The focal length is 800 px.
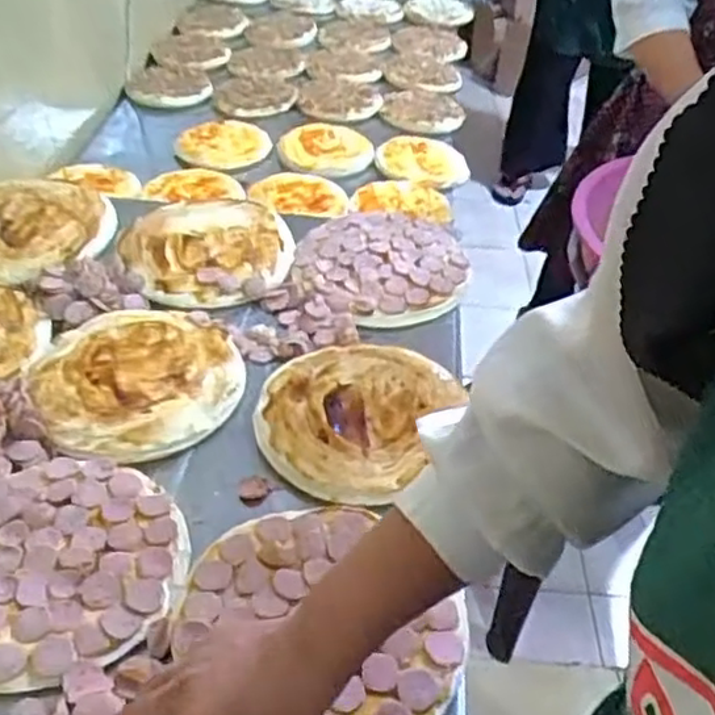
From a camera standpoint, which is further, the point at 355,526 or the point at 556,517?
the point at 355,526

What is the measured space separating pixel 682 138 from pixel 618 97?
1.139m

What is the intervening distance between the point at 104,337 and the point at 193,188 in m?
0.475

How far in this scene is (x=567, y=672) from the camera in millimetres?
1459

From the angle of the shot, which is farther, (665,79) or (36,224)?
(665,79)

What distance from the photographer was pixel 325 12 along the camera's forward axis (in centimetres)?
203.3

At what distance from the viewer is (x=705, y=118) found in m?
0.251

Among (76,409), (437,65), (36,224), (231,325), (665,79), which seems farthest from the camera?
(437,65)

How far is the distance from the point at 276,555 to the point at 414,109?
1.100 metres

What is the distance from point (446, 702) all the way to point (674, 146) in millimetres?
400

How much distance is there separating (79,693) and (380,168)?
3.211ft

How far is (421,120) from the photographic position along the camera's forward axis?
1480 mm

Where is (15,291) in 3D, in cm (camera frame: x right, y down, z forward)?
(-37.1, -7.2, 86.5)

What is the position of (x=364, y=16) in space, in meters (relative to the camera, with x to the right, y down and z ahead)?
(0.018, -0.827, 1.947)

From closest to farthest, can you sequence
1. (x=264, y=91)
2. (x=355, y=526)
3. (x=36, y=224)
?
(x=355, y=526) → (x=36, y=224) → (x=264, y=91)

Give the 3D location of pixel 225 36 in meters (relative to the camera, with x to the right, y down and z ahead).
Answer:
(-0.294, -0.715, 1.786)

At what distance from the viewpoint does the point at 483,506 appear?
0.414 metres

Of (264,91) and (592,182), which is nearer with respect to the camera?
(592,182)

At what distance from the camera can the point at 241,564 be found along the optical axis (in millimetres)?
597

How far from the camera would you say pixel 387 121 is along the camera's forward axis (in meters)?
1.492

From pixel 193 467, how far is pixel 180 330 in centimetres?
18.0

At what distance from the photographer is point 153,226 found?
3.148 ft

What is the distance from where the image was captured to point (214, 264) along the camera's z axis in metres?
0.923
